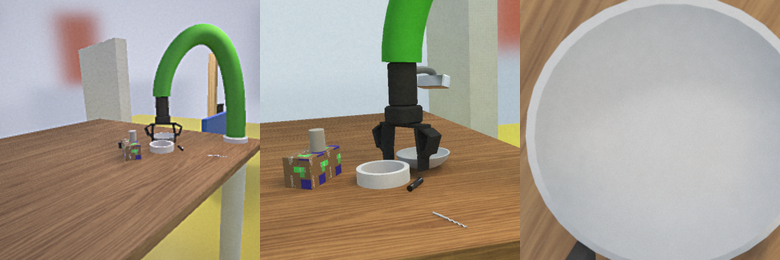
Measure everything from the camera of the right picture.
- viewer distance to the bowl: 15 cm
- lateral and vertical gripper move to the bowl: 1 cm left / 6 cm up
